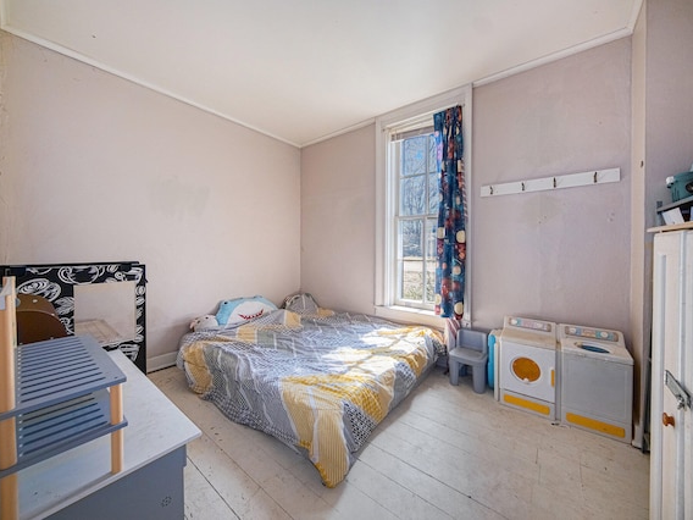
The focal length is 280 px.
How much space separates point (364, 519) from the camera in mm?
1263

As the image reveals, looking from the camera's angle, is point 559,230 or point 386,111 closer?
point 559,230

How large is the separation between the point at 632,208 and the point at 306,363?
2654mm

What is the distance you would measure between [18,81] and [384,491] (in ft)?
12.0

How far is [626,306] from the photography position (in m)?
1.98

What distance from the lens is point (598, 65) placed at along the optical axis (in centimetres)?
204

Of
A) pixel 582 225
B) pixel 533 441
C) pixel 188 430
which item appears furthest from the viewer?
pixel 582 225

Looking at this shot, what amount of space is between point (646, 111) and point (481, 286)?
1.61m

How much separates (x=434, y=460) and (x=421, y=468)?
11 centimetres

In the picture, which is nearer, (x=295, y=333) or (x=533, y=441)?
(x=533, y=441)

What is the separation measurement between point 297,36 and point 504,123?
6.20ft

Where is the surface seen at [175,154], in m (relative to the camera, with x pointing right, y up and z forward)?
(-1.73, 1.07, 2.83)

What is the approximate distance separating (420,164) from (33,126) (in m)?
3.35

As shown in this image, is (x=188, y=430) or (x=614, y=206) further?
(x=614, y=206)

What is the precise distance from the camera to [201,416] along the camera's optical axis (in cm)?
204

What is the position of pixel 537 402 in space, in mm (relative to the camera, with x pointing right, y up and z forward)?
(1417, -1051, 2009)

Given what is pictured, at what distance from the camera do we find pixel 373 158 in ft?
11.0

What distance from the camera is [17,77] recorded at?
2054mm

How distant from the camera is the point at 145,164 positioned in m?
2.65

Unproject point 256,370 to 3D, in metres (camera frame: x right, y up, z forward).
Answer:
(-0.64, -0.80, 2.00)

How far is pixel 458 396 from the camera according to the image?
7.53ft

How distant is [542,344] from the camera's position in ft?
6.53

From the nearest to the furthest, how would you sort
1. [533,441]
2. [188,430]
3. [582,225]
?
1. [188,430]
2. [533,441]
3. [582,225]
